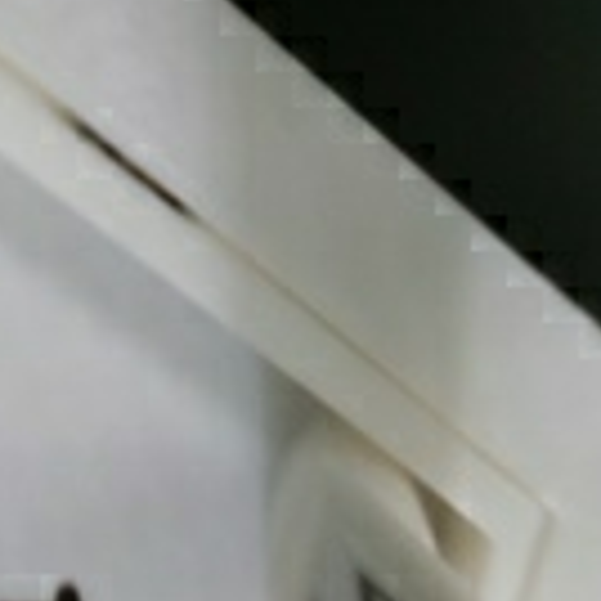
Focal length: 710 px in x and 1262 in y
How far from the camera would you say the white panel @ (x=96, y=370) is in inches? approximately 5.7 inches
distance from camera to the point at (x=338, y=298) in inches? approximately 4.7 inches
In this picture, how far from the camera is the point at (x=38, y=513) in inches? approximately 5.8 inches
Report the depth value at the point at (x=38, y=504). (Unit: inches) approximately 5.8 inches
Of the point at (x=553, y=6) and the point at (x=33, y=65), which lies nearer to the camera? the point at (x=33, y=65)
distance from camera to the point at (x=504, y=432) in inches? approximately 4.9 inches
the depth at the point at (x=123, y=544) in inches? approximately 5.9 inches
